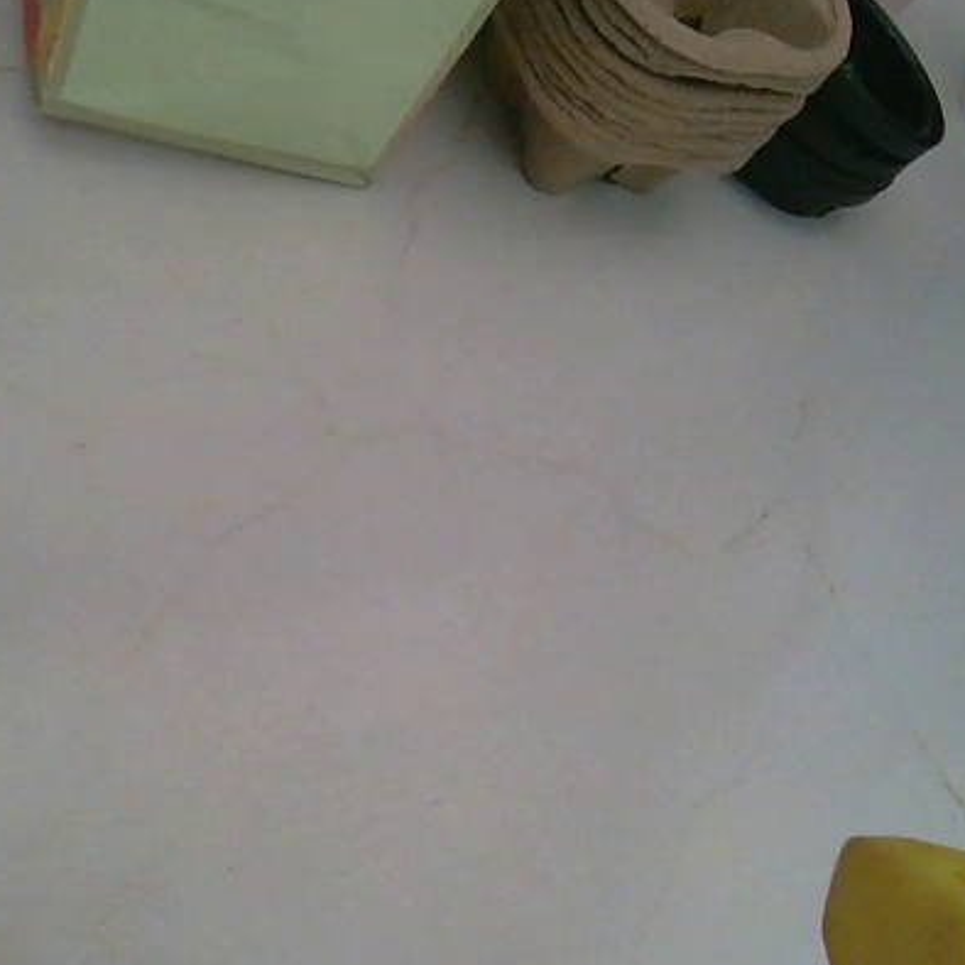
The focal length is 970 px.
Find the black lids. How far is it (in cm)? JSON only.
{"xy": [841, 108], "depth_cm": 36.3}
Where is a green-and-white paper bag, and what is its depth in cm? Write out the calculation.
Pixel: (263, 45)
Edge pixels: (30, 66), (454, 66)
Size in the image = 454 - 30 = 424 px
Physical size ≈ 12.1 cm
Depth = focal length * physical size / size in the image = 970 * 12.1 / 424 = 27.7 cm
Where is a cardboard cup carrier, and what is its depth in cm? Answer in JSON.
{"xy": [679, 45], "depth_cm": 28.0}
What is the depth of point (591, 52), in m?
0.29
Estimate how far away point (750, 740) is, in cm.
29.1
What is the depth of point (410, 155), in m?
0.34
